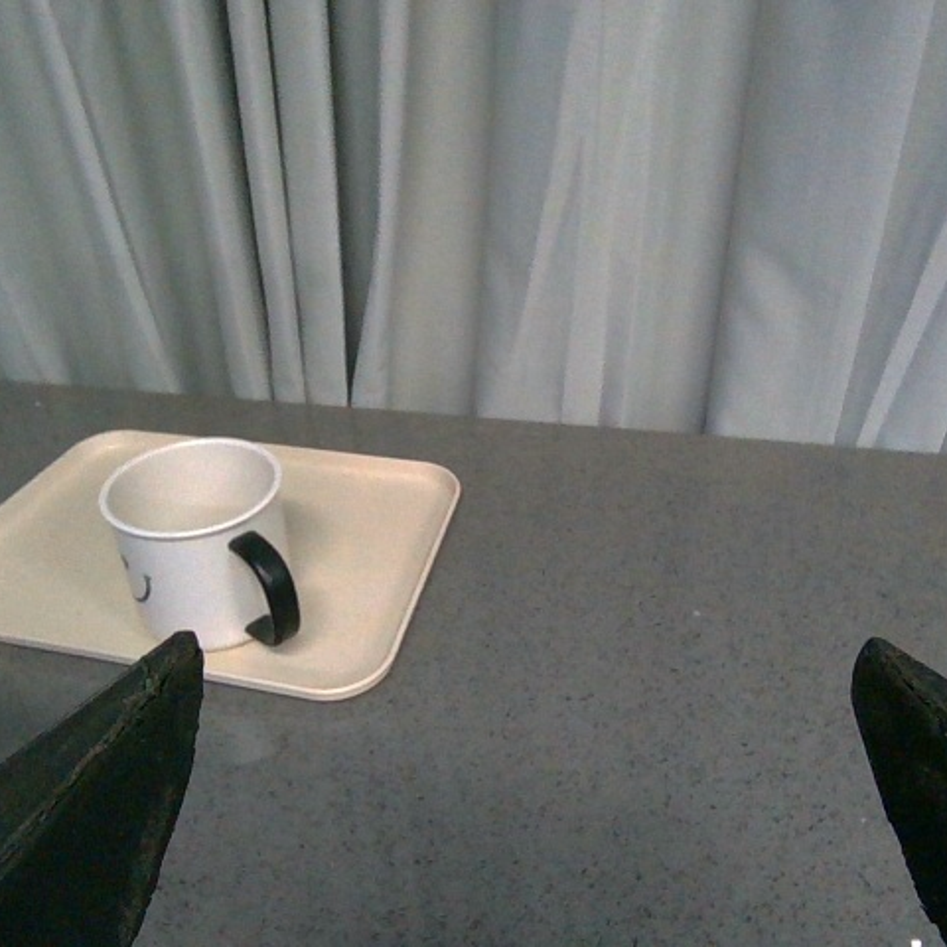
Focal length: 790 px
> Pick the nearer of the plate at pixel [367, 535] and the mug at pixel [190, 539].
mug
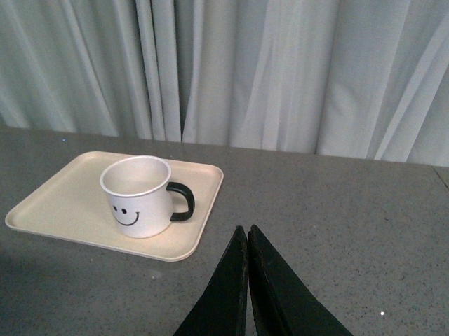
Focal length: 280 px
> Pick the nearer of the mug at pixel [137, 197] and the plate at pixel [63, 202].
mug
